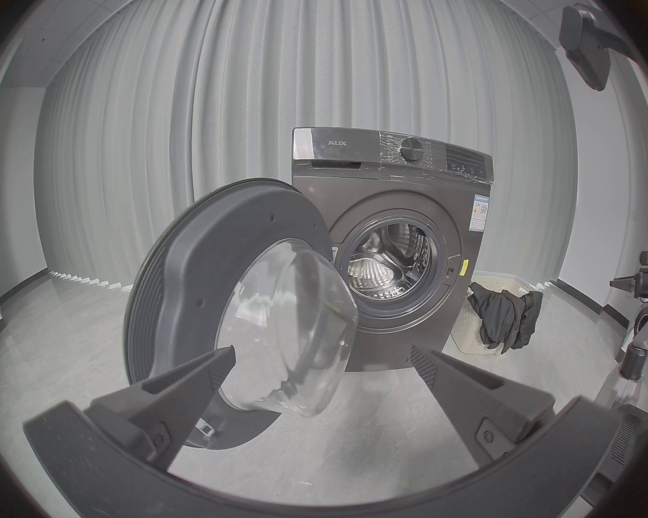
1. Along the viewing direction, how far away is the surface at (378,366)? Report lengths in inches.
26.6 inches
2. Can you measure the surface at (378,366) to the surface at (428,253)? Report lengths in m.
0.480 metres
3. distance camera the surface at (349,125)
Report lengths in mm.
836 millimetres
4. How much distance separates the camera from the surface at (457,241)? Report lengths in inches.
19.6 inches
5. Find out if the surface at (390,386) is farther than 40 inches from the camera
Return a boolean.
false
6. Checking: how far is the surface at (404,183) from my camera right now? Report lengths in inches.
17.2 inches
